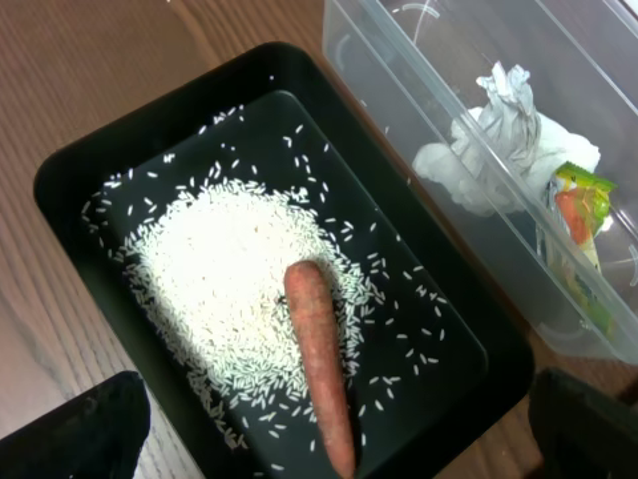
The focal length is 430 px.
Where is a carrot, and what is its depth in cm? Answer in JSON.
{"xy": [307, 290], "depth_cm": 25.7}
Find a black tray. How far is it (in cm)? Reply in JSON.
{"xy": [452, 399], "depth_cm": 27.7}
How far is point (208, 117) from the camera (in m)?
0.303
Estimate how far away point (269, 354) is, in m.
0.270
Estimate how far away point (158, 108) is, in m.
0.270
